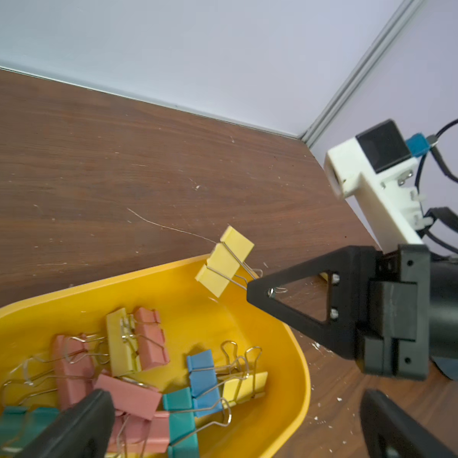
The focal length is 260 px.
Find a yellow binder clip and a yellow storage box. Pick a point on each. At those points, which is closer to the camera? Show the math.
Yellow binder clip: pixel (224, 261), depth ≈ 22.1 cm
Yellow storage box: pixel (25, 328), depth ≈ 17.7 cm
Depths: 17.7 < 22.1
Closer to the camera: yellow storage box
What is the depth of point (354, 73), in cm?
63.2
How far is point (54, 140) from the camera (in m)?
0.331
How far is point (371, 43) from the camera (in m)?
0.593
